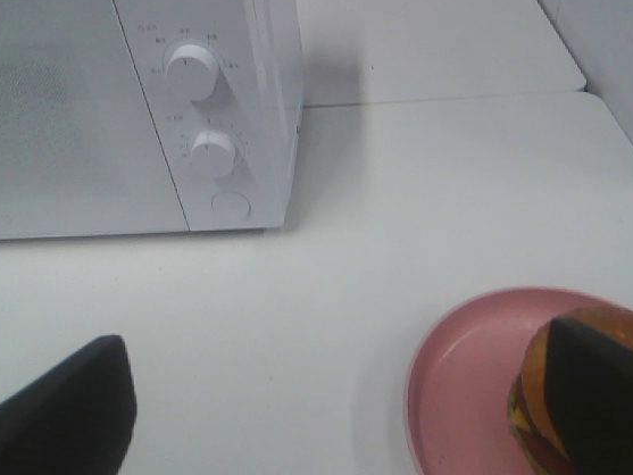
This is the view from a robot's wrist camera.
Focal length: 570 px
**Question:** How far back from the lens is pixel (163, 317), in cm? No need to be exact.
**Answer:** About 48 cm.

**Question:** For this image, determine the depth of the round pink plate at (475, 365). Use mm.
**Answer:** About 425 mm.

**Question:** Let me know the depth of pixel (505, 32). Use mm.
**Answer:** About 827 mm.

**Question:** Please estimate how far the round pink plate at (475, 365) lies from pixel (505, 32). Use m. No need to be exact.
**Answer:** About 0.59 m.

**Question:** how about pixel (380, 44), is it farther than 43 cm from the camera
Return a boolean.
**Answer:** True

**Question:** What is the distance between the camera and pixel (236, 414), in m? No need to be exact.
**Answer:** About 0.41 m.

